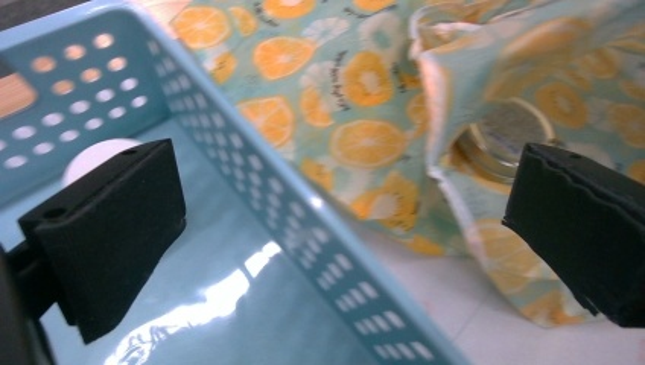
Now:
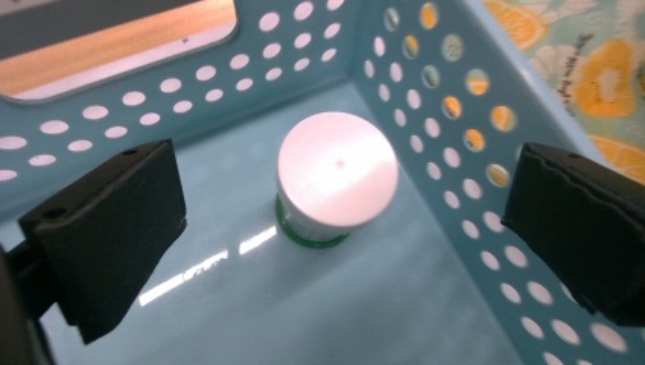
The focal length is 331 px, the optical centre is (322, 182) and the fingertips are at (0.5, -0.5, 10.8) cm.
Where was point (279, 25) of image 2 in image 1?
[74, 88]
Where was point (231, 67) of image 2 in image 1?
[47, 125]
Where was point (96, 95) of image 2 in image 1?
out of view
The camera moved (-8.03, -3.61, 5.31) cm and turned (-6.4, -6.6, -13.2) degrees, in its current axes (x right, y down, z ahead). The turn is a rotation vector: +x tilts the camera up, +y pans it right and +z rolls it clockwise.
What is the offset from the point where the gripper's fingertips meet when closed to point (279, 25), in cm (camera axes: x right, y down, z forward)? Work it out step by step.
Match in image 1: (74, 88)
Lens distortion: small
With the camera's turn undone = (74, 88) rotated by (6.4, 6.6, 13.2) degrees = (150, 6)
Disparity in x = 150 - 279 = -129 px
Pixels from centre = 150 - 322 = -172 px
Depth = (focal length · move right - pixels from centre · move ahead) / disparity = (331 · (-8.03) - (-172) · 5.31) / (-129) = (-2657.93 - (-913.32)) / (-129) = -1744.61 / (-129) = 13.5 cm
Right of the camera = (x - centre x) · depth / focal length = (279 - 322) · 13.5 / 331 = -1.8 cm
Down from the camera = (y - centre y) · depth / focal length = (25 - 182) · 13.5 / 331 = -6.4 cm
Offset = (right, down, depth) - fingertips = (-1.8, -6.4, 13.5) - (0.5, -0.5, 10.8) = (-2.3, -5.9, 2.7) cm
Is that point where the fingertips would close? no
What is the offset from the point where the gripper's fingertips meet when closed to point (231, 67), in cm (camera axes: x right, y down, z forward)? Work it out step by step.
Match in image 1: (47, 125)
Lens distortion: small
With the camera's turn undone = (47, 125) rotated by (6.4, 6.6, 13.2) degrees = (121, 38)
Disparity in x = 121 - 231 = -110 px
Pixels from centre = 121 - 322 = -201 px
Depth = (focal length · move right - pixels from centre · move ahead) / disparity = (331 · (-8.03) - (-201) · 5.31) / (-110) = (-2657.93 - (-1067.31)) / (-110) = -1590.62 / (-110) = 14.5 cm
Right of the camera = (x - centre x) · depth / focal length = (231 - 322) · 14.5 / 331 = -4.0 cm
Down from the camera = (y - centre y) · depth / focal length = (67 - 182) · 14.5 / 331 = -5.0 cm
Offset = (right, down, depth) - fingertips = (-4.0, -5.0, 14.5) - (0.5, -0.5, 10.8) = (-4.5, -4.5, 3.7) cm
Is that point where the fingertips would close? no
